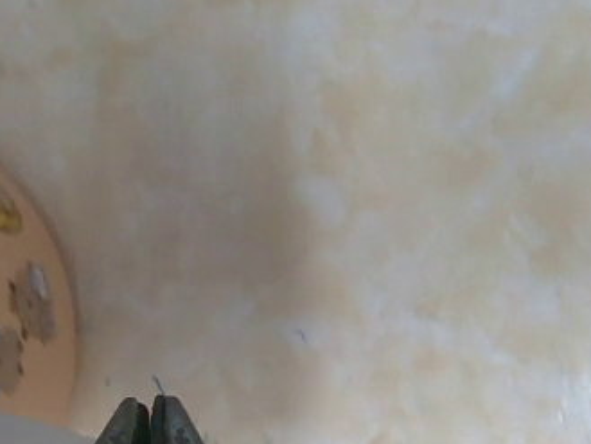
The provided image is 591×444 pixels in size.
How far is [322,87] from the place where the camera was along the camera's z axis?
34.1cm

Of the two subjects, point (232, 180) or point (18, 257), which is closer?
point (18, 257)

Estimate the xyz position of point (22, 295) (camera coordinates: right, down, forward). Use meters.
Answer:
(-0.104, 0.028, 0.284)

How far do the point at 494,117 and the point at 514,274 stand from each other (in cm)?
6.2

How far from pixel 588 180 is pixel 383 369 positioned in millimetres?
106

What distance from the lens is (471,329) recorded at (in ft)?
1.045

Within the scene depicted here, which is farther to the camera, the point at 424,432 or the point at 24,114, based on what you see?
the point at 24,114

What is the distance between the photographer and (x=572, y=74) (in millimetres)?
324

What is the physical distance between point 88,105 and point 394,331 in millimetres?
172

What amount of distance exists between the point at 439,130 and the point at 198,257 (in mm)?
113

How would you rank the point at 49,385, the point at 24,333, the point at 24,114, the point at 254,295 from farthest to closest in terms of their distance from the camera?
the point at 24,114 > the point at 254,295 > the point at 49,385 > the point at 24,333

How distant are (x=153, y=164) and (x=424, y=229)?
0.399 ft

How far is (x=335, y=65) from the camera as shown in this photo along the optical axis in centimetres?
34.1

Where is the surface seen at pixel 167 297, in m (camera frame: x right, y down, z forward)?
(-0.057, 0.034, 0.342)

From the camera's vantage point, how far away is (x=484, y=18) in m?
0.332

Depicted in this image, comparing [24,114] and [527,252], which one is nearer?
[527,252]

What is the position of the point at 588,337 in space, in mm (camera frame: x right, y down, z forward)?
(109, 44, 311)

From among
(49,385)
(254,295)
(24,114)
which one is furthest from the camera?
(24,114)

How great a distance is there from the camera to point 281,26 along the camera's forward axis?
34.7 centimetres

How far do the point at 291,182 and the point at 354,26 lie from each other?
0.228ft

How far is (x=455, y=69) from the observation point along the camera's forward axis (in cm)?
33.2

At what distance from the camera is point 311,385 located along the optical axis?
32.6 centimetres

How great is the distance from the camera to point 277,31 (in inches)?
13.68
